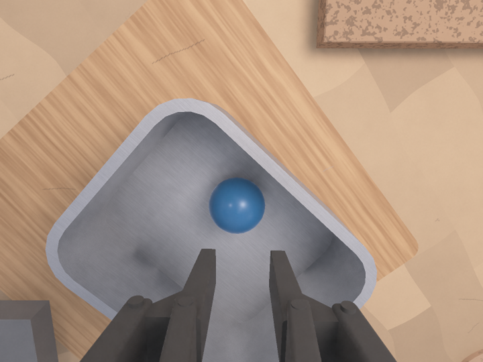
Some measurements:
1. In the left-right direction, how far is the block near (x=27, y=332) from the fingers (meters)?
left by 0.167 m
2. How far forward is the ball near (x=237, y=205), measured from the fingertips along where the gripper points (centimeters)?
6.3 cm
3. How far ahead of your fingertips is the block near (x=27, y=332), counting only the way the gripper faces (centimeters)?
7.6 cm
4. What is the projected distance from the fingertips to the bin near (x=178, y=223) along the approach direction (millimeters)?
100 mm
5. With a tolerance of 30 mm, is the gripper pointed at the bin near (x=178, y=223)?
no
